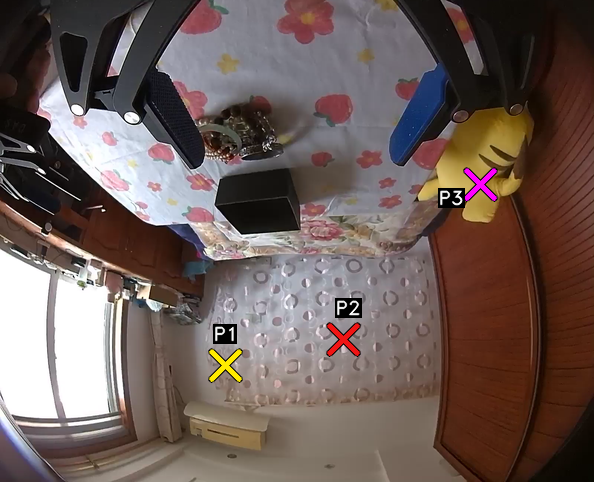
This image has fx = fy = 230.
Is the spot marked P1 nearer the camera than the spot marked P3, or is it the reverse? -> the spot marked P3
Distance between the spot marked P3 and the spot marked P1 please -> roughly 2.41m
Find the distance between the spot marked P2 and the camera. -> roughly 1.91m
